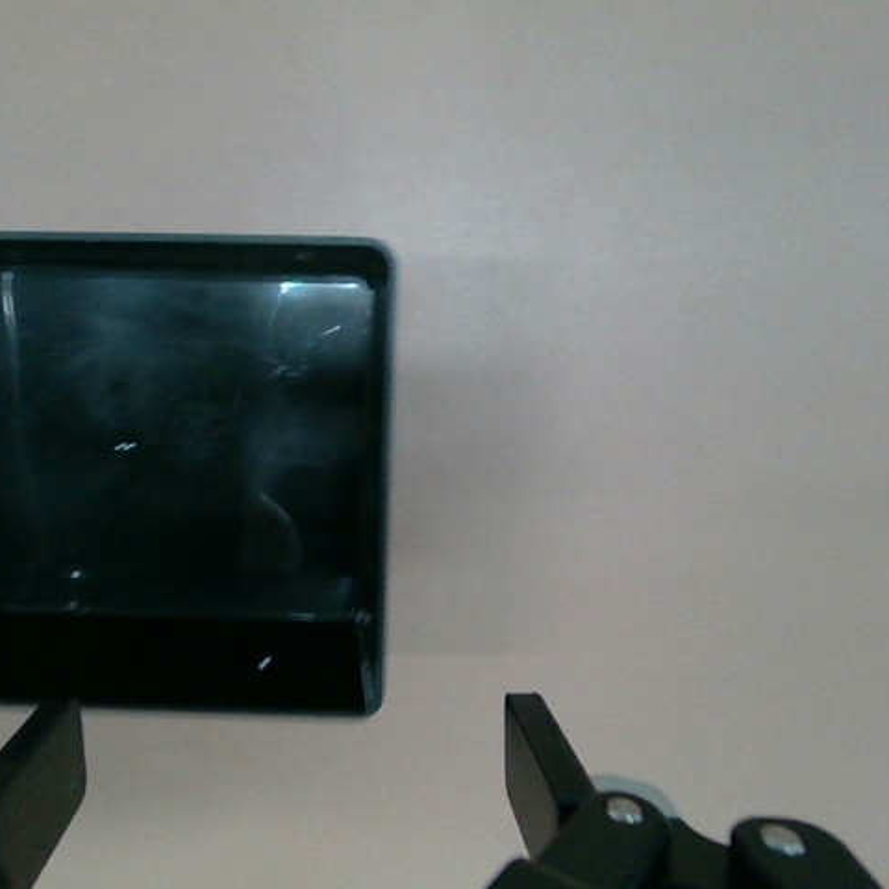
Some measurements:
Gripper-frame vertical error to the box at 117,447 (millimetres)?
Shift 27 millimetres up.
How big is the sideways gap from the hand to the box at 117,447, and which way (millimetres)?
Estimate: 126 millimetres left.
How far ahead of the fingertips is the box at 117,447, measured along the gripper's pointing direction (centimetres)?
Looks like 28.9 centimetres.
